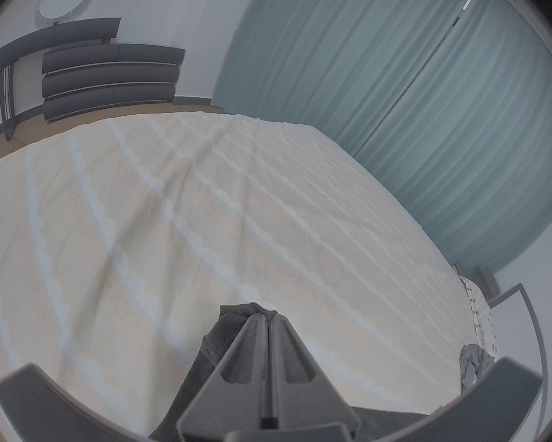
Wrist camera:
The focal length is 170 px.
The point at 232,100 sits 63.6 inches from the camera.
When the point at 322,357 and the point at 131,301 are compared by camera distance, the farther is the point at 322,357.
The point at 198,282 appears at a camera distance of 5.8 inches.
